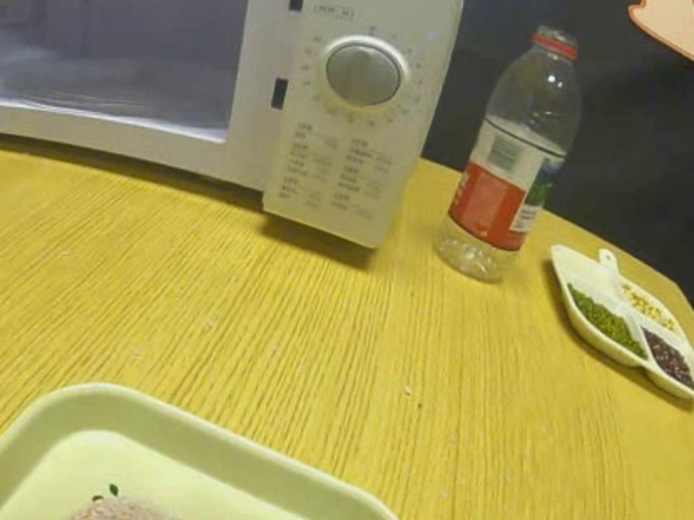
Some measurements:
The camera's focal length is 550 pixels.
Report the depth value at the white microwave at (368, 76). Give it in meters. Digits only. 0.287
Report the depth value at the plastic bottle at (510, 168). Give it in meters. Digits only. 0.365
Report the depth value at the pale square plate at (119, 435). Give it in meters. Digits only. 0.172
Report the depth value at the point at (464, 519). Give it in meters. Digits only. 0.202
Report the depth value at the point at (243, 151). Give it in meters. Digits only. 0.355
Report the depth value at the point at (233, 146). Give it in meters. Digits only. 0.355
